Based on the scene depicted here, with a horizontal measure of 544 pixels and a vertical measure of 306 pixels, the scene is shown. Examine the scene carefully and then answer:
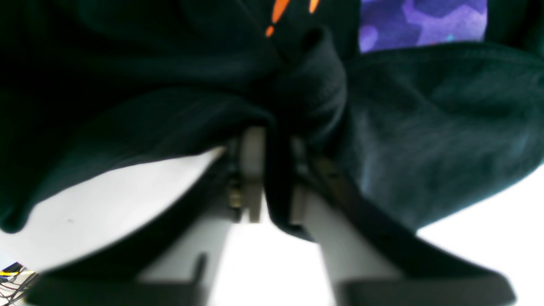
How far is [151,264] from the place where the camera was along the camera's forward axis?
48mm
